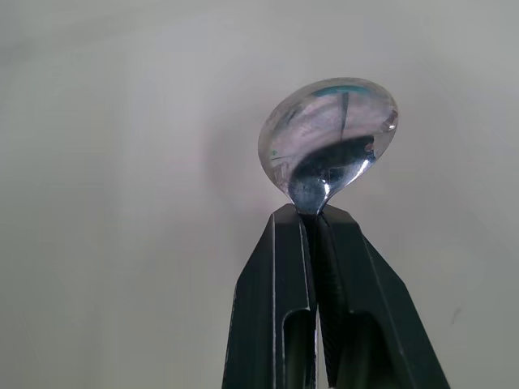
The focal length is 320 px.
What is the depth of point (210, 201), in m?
0.13
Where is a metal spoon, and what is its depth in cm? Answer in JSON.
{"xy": [329, 143], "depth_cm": 9.1}
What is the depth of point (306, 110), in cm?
9.6
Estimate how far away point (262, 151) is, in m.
0.10
